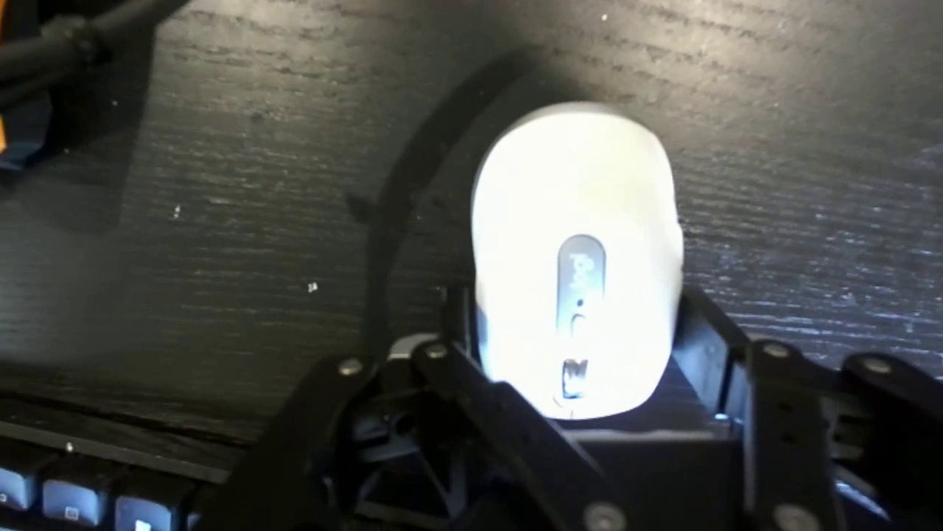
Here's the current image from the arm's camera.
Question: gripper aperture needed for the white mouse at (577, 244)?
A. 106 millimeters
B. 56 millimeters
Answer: B.

